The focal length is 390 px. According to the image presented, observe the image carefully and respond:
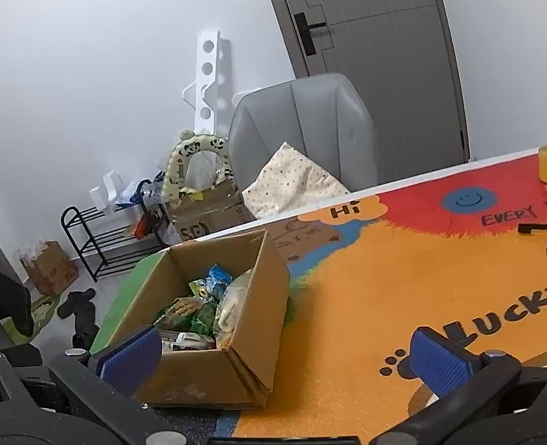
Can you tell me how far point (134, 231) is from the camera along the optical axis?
2.261 meters

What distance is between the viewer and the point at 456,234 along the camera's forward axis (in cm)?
53.6

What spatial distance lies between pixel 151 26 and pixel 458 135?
6.055 feet

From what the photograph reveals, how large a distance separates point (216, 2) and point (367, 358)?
1978 mm

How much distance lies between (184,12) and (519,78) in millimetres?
1649

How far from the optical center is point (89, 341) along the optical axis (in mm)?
1730

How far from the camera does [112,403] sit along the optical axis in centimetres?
6.6

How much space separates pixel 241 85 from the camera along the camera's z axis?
2039 mm

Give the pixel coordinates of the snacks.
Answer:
(208, 303)

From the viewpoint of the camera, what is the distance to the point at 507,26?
1181mm

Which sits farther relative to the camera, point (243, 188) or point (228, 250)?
point (243, 188)

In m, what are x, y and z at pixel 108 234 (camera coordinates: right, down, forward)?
(-1.096, 0.071, 2.459)

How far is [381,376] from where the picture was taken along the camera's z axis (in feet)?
1.223

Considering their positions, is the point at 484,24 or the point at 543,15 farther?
the point at 484,24

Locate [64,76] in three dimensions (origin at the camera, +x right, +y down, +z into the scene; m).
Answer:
(-1.257, -0.886, 2.012)

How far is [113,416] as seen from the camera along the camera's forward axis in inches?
2.41

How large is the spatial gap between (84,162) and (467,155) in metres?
2.354

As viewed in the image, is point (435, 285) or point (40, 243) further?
point (40, 243)
